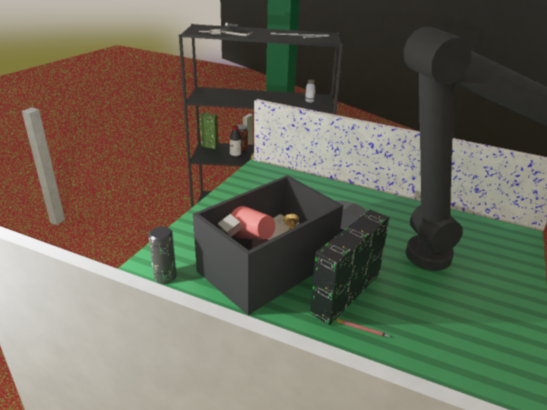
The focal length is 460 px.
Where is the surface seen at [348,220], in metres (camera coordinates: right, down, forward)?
(0.224, 0.046, 1.371)

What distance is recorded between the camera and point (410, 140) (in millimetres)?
1455

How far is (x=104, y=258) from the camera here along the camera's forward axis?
267.8 cm

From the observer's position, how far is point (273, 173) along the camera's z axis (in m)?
1.620

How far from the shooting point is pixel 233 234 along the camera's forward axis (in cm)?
110.0

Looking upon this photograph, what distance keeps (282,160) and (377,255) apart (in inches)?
27.65

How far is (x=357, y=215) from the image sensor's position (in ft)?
4.562

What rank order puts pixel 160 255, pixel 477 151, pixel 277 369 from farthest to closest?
pixel 477 151
pixel 160 255
pixel 277 369

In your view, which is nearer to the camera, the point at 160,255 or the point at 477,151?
the point at 160,255

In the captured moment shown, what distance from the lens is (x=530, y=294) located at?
1.117 meters

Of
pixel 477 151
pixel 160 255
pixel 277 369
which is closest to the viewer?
pixel 277 369

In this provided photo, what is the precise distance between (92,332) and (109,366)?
0.073 m

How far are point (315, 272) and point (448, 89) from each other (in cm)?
47.0

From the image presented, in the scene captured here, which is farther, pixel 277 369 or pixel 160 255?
pixel 160 255

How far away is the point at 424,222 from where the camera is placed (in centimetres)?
115.5

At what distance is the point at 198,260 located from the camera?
1138 millimetres

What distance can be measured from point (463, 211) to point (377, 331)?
0.682 metres

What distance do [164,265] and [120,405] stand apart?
1.091 feet

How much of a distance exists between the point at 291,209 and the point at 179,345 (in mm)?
657

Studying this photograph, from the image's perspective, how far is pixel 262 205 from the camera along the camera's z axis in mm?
1219

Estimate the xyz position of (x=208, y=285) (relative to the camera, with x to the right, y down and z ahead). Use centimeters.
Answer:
(-15.4, 19.1, 112.6)

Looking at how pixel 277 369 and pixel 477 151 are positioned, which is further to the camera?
pixel 477 151

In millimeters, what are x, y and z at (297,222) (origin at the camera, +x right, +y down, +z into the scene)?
(62, 44, 1195)
